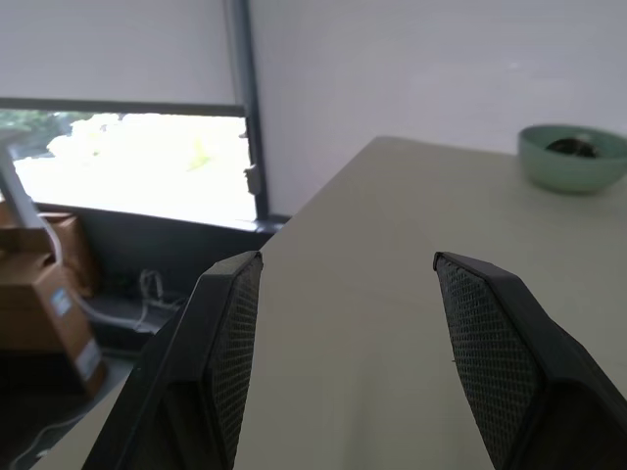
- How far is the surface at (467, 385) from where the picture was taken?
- approx. 3.3 inches
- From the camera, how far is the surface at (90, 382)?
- approx. 41.2 inches
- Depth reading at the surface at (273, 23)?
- approx. 34.0 inches
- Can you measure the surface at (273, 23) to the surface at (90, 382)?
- approx. 40.8 inches
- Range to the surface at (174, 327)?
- approx. 2.6 inches
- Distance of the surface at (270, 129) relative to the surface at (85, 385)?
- approx. 33.3 inches
